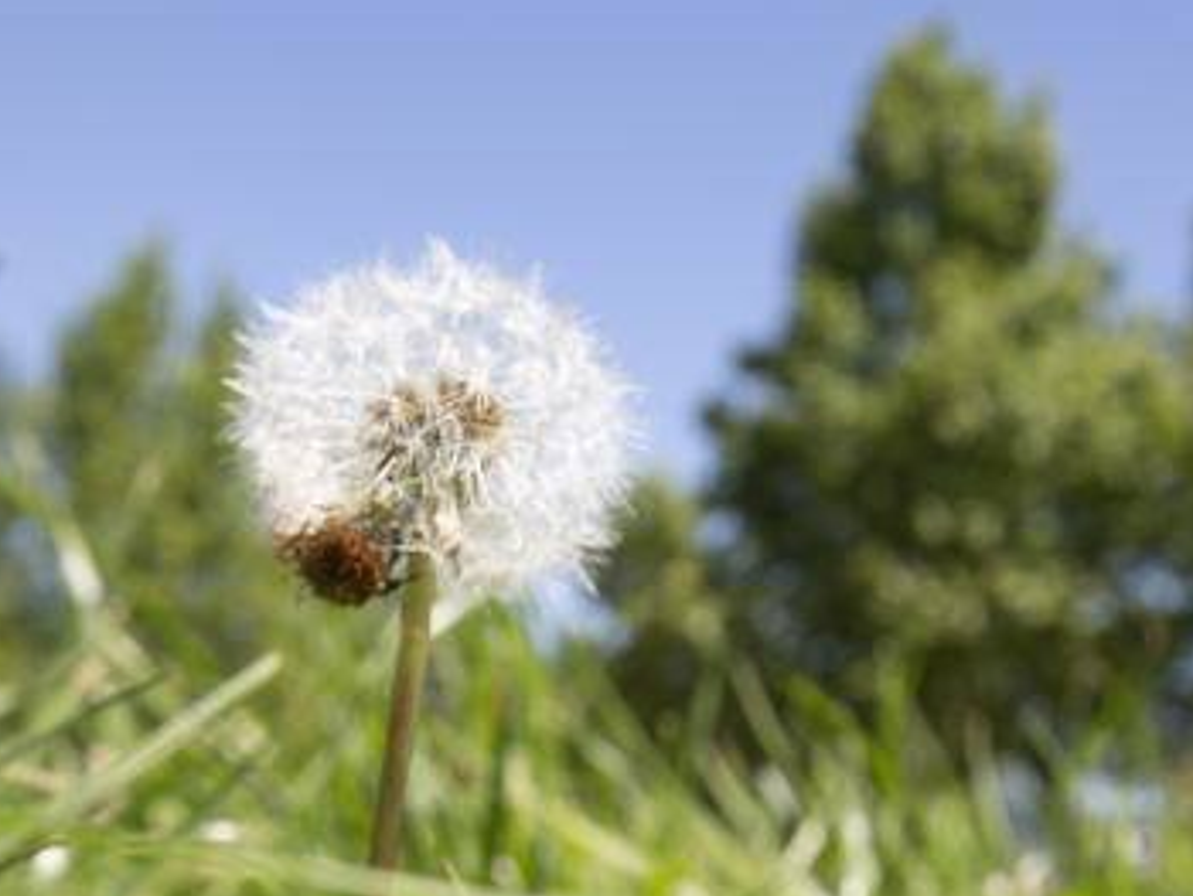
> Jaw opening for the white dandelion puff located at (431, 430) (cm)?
~3.9 centimeters
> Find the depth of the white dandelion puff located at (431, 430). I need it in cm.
~22.3 centimeters
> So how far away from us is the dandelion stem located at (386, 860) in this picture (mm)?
~206 millimeters
